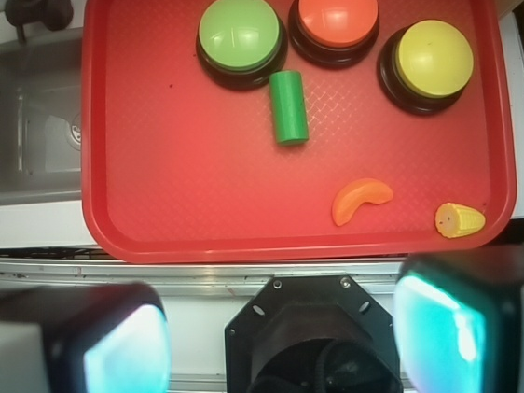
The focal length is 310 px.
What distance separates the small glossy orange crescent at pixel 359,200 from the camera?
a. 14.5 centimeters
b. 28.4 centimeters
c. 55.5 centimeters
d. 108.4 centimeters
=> b
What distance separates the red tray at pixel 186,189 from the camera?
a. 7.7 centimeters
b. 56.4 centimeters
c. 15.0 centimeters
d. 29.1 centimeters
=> d
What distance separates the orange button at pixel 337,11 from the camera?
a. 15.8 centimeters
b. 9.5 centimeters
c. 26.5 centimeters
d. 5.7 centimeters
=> c
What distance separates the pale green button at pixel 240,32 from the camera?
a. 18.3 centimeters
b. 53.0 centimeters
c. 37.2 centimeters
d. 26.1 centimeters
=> d
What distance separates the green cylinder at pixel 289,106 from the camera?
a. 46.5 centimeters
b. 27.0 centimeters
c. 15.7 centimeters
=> b
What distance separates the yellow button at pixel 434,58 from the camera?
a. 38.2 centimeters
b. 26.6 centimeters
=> b
